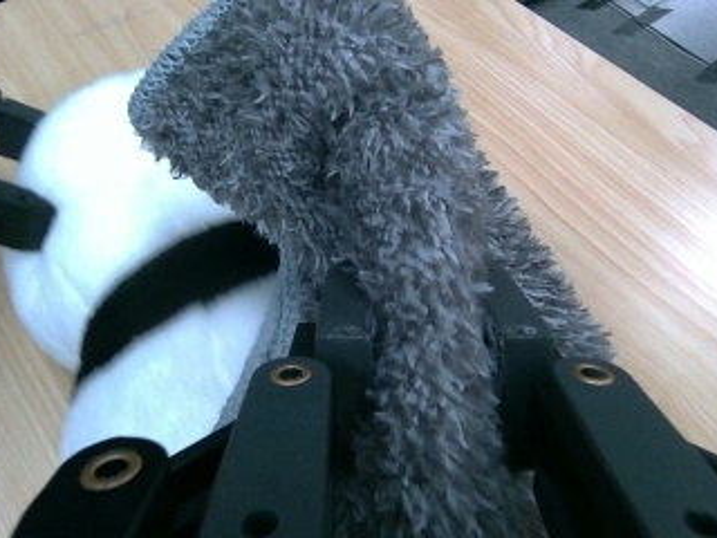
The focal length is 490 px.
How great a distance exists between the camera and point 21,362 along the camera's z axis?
0.24 meters

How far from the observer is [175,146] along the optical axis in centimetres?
10.3

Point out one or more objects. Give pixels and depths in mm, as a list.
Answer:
- cloth (348, 144): 92 mm
- panda (124, 258): 156 mm

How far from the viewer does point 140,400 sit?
0.12m

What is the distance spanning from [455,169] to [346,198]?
2.1cm

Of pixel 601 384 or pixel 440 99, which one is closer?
pixel 601 384

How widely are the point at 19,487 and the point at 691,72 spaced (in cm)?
159.2

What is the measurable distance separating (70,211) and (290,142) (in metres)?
0.11

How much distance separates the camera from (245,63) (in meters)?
0.10

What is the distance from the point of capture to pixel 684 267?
0.27 meters

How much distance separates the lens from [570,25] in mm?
1352

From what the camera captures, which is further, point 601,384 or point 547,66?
point 547,66

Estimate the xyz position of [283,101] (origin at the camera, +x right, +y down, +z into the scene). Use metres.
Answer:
(-0.015, -0.033, 0.097)

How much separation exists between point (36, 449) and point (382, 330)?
22.0cm

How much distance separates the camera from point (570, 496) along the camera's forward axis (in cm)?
6.1

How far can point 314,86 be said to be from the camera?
0.10m

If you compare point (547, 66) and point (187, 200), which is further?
point (547, 66)

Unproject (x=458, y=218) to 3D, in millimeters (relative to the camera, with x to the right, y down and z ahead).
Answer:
(18, -9, 85)
